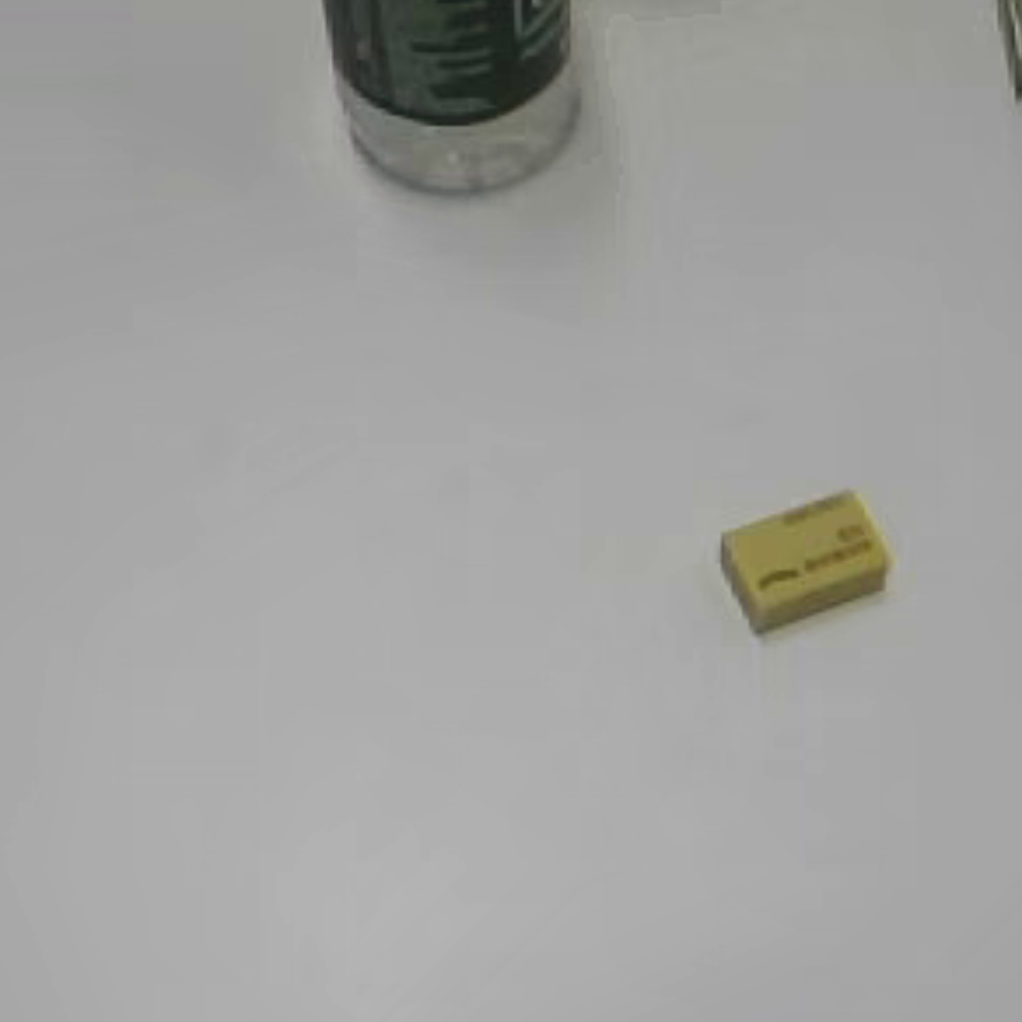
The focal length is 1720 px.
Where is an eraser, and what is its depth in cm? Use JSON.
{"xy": [810, 565], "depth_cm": 37.0}
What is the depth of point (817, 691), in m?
0.37
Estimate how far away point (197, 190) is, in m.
0.43
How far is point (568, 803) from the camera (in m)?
0.36
